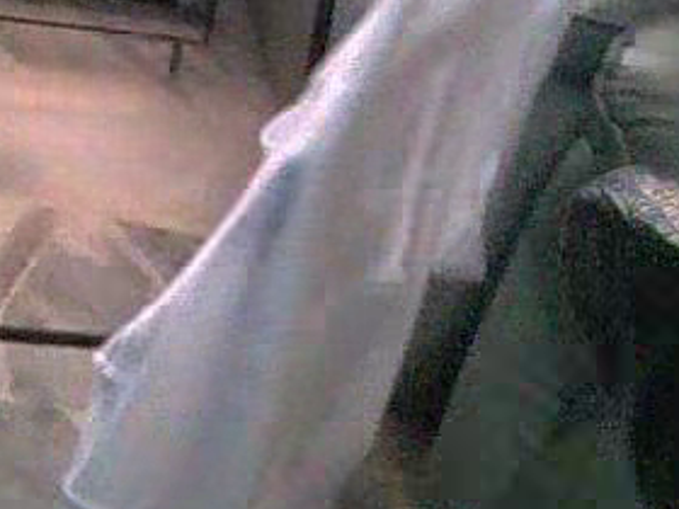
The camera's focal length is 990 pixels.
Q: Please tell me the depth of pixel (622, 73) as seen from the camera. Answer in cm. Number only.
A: 64.8
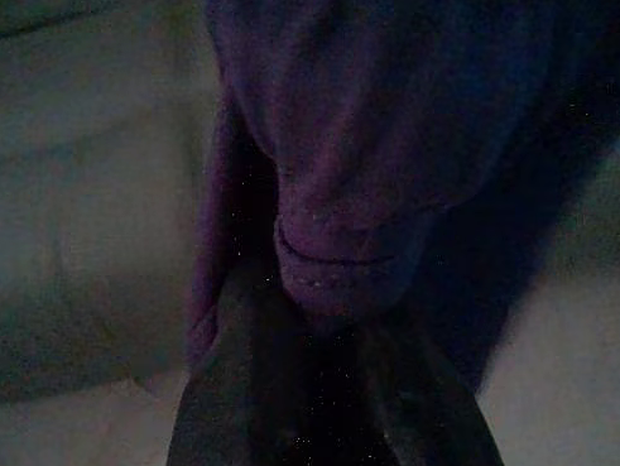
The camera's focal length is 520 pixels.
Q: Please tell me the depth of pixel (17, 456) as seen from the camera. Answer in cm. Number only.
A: 77.7
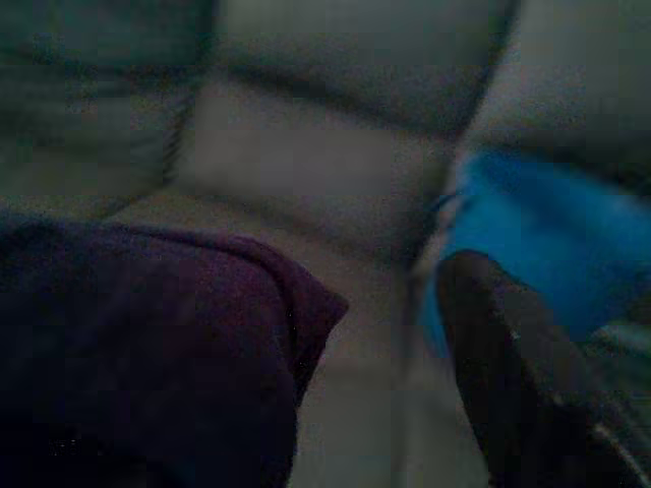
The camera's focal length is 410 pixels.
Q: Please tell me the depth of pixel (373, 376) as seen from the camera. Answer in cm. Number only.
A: 50.1
